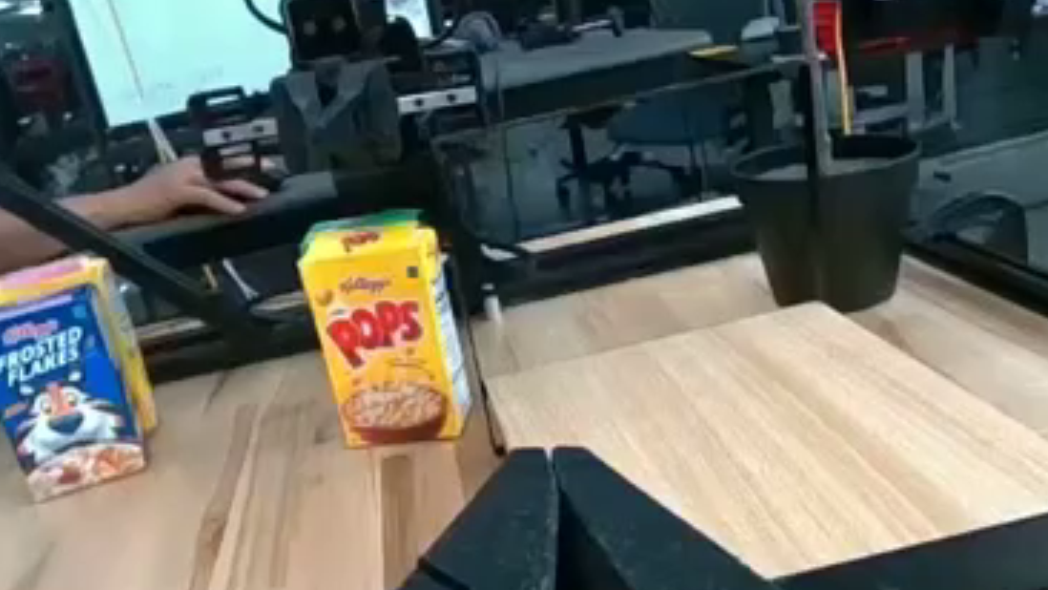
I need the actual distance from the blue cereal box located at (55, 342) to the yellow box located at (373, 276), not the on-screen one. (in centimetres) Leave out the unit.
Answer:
21
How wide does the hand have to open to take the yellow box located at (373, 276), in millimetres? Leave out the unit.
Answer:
79
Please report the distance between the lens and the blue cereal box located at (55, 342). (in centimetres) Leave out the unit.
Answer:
57
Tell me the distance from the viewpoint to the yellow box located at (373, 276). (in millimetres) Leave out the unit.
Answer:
527
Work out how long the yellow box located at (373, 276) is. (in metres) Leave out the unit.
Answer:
0.13
